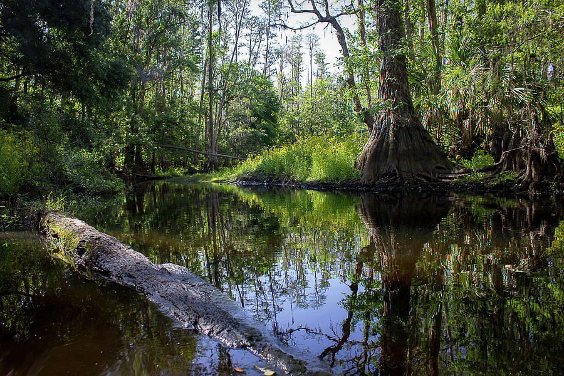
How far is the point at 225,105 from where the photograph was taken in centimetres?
3425

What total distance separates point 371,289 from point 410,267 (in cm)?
73

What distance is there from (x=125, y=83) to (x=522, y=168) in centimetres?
1760

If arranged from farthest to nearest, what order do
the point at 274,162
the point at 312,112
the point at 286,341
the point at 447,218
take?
1. the point at 312,112
2. the point at 274,162
3. the point at 447,218
4. the point at 286,341

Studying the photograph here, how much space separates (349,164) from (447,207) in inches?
269

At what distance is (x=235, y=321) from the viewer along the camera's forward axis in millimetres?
2500

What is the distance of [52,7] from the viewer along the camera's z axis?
528 inches

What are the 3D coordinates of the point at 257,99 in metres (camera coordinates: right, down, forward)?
(-2.29, -8.35, 32.31)

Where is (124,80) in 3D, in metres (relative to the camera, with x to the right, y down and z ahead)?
(-8.04, -5.48, 17.39)

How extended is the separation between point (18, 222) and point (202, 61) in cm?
2802

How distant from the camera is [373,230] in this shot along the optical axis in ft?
18.3

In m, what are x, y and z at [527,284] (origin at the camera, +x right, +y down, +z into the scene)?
(2.09, 0.82, 2.90)

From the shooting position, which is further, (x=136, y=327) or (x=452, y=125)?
(x=452, y=125)

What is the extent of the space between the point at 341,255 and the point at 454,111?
818 centimetres

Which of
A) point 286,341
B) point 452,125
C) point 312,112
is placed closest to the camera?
point 286,341

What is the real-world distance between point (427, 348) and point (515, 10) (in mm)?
9778

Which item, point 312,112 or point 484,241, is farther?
point 312,112

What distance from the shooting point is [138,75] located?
2491 centimetres

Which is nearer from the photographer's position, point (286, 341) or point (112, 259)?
point (286, 341)

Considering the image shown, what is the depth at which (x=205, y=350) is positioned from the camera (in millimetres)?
2193

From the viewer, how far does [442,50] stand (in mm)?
12062

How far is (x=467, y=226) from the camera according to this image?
5.43 m

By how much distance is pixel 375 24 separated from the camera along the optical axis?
13227 mm
